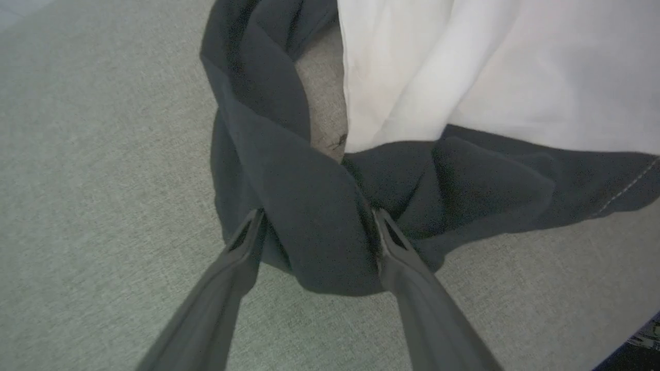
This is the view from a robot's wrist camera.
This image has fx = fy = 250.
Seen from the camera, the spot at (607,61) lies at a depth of 0.123 m.
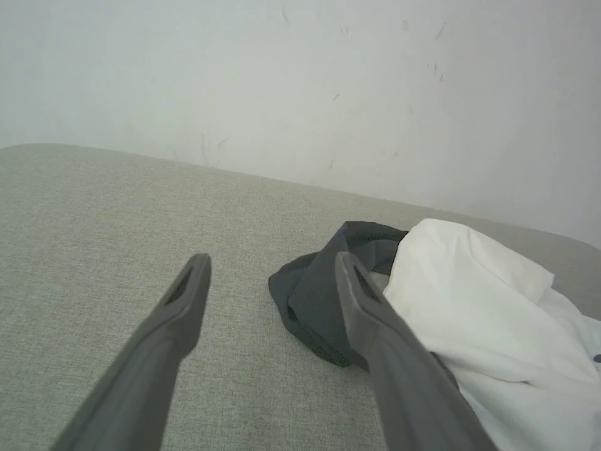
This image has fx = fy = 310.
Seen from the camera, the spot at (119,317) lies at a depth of 0.208 m.
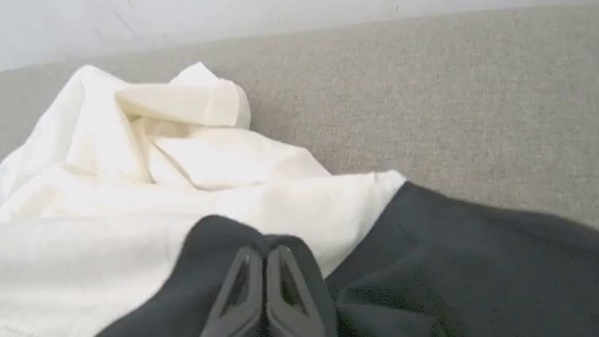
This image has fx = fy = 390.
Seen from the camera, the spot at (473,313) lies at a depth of 0.151 m.
